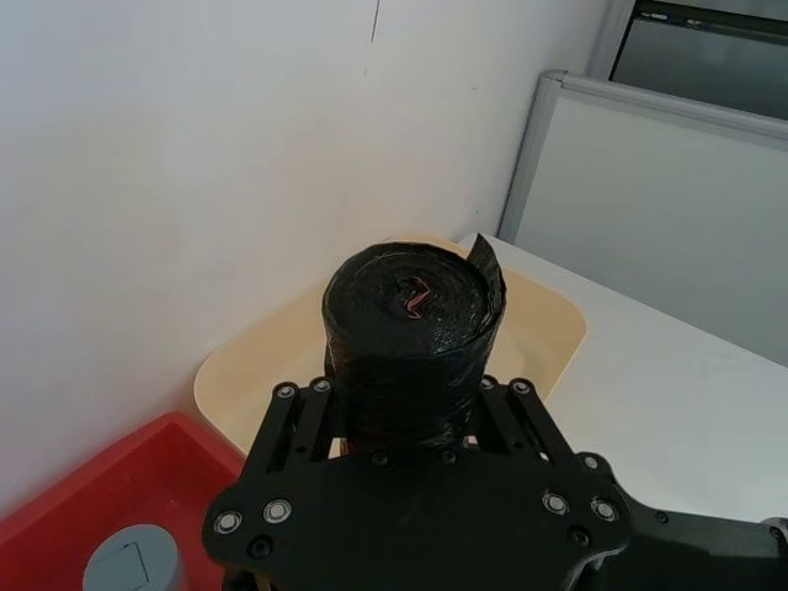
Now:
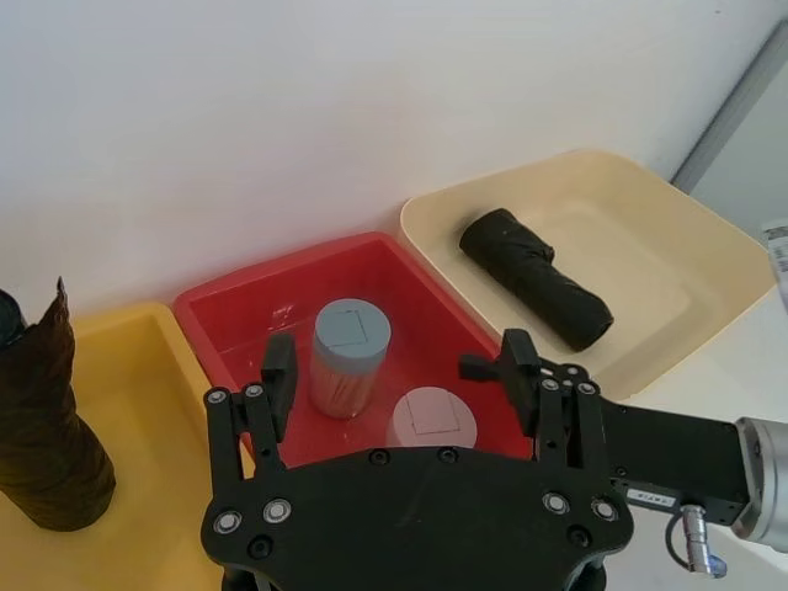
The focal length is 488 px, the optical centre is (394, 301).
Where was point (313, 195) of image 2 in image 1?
[72, 410]
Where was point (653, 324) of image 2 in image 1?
hidden
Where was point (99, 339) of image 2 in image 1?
out of view
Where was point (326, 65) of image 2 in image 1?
[23, 297]
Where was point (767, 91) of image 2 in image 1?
[549, 134]
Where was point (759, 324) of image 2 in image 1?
[591, 362]
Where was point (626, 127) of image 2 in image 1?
[427, 203]
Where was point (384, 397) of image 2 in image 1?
out of view
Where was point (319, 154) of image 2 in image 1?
[60, 373]
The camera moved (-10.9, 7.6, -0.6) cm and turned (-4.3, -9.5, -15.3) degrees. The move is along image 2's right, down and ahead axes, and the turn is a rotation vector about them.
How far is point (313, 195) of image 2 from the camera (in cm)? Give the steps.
Match in image 1: (72, 410)
Lens distortion: small
Without the rotation = (72, 410) rotated by (4.3, 9.5, 15.3) degrees = (168, 295)
Parallax in x = 168 - 313 = -145 px
Pixels from centre = 168 - 394 = -226 px
Depth = (focal length · move right - pixels from centre · move ahead) / parallax = (488 · (-10.9) - (-226) · (-0.6)) / (-145) = (-5319.2 - 135.6) / (-145) = -5454.8 / (-145) = 37.6 cm
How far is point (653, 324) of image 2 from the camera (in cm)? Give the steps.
Match in image 1: hidden, so can't triangulate
Estimated depth ≈ 50.0 cm
